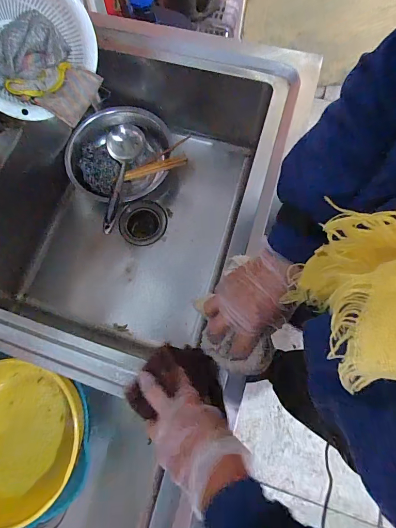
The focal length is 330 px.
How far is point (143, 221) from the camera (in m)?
0.737
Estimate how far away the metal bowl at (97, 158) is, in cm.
76.6
